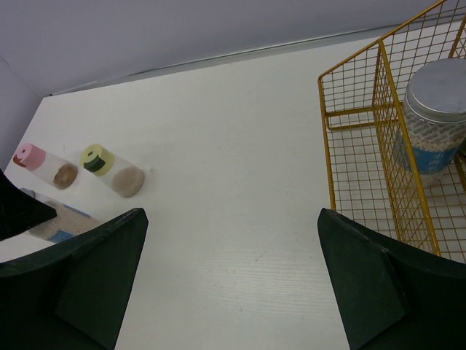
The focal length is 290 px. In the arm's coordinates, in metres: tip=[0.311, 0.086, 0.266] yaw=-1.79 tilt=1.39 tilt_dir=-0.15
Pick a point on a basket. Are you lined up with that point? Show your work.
Basket: at (382, 195)
Where the gripper would land if lowered vertically: (305, 286)
Error right in the image ≈ 0.116 m
Error up in the image ≈ 0.109 m
Image right, in the arm's axes = (cos(yaw), sin(yaw)) = (cos(-1.79), sin(-1.79)) = (-0.217, -0.976)
Image up, in the arm's axes = (-sin(yaw), cos(yaw)) = (0.976, -0.217)
Move = error right × image right + error up × image up = 0.116 × (-0.217, -0.976) + 0.109 × (0.976, -0.217) = (0.081, -0.137) m
New position = tip + move = (0.311, 0.086) + (0.081, -0.137) = (0.392, -0.051) m
Length of the move = √(0.081² + (-0.137)²) = 0.159 m
Lined up (within 0.02 m)? 0.159 ≥ 0.02, so no
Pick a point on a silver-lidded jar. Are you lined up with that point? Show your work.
Silver-lidded jar: at (434, 105)
Where the gripper would land if lowered vertically: (305, 286)
Error right in the image ≈ 0.139 m
Error up in the image ≈ 0.102 m
Image right, in the arm's axes = (cos(yaw), sin(yaw)) = (cos(-1.79), sin(-1.79)) = (-0.217, -0.976)
Image up, in the arm's axes = (-sin(yaw), cos(yaw)) = (0.976, -0.217)
Move = error right × image right + error up × image up = 0.139 × (-0.217, -0.976) + 0.102 × (0.976, -0.217) = (0.069, -0.158) m
New position = tip + move = (0.311, 0.086) + (0.069, -0.158) = (0.380, -0.072) m
Length of the move = √(0.069² + (-0.158)²) = 0.172 m
Lined up (within 0.02 m)? 0.172 ≥ 0.02, so no
